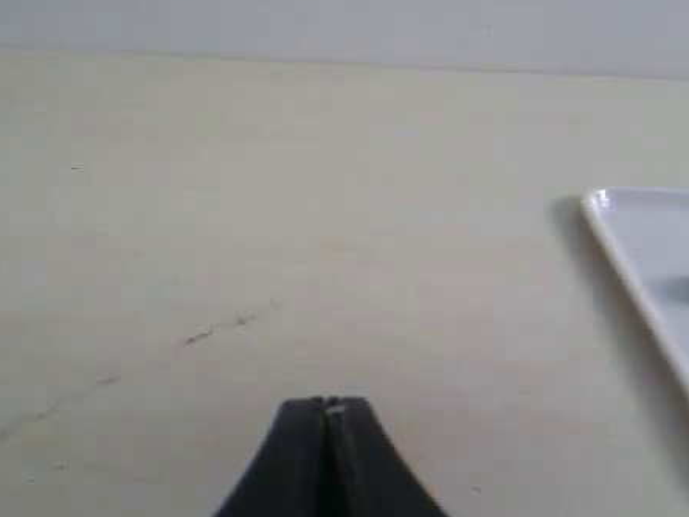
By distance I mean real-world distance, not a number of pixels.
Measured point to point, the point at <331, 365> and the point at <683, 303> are 21.0cm apart.
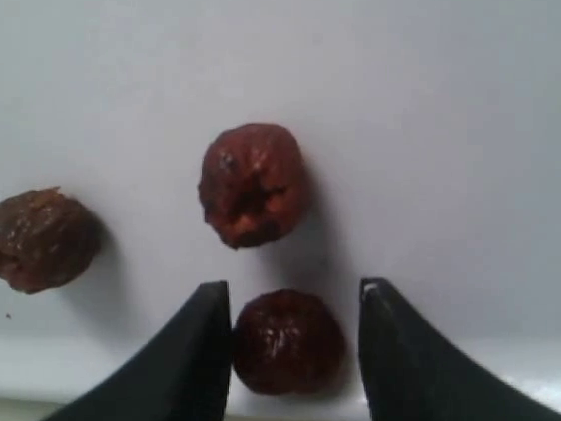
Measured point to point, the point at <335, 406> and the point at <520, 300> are 5.5cm apart.
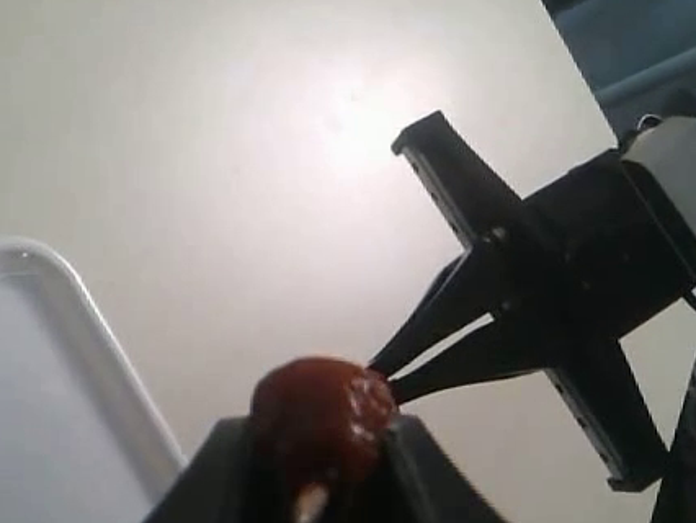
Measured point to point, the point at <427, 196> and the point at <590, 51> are 186.8cm apart.
